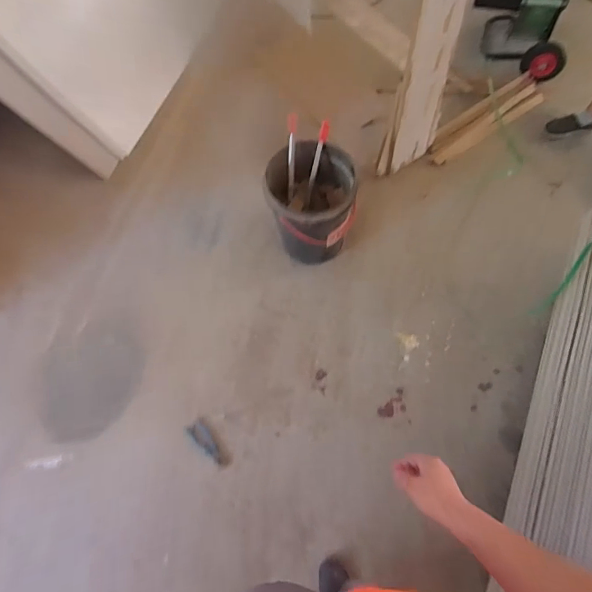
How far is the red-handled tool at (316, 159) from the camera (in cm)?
156.1
